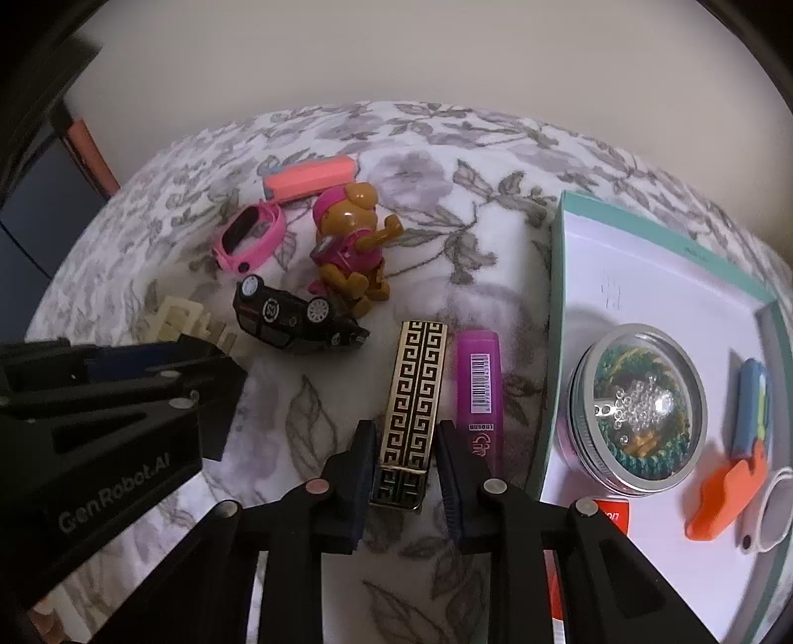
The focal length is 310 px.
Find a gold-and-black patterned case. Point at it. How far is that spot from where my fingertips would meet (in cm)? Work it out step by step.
Where the fingertips would meet: at (404, 433), depth ~ 12.9 cm
Gold-and-black patterned case: at (414, 397), depth ~ 12.5 cm
Ahead = object depth - fingertip depth = 12.5 - 12.9 = -0.4 cm
Right of the fingertips ~ 0.4 cm
Down from the fingertips ~ -1.7 cm
Total distance = sqrt(ahead**2 + right**2 + down**2) = sqrt((-0.4)**2 + 0.4**2 + (-1.7)**2) = 1.8 cm
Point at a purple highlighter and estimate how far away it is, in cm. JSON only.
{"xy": [479, 392], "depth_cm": 12.3}
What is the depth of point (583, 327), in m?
0.14
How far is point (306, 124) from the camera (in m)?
0.29
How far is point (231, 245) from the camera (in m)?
0.19
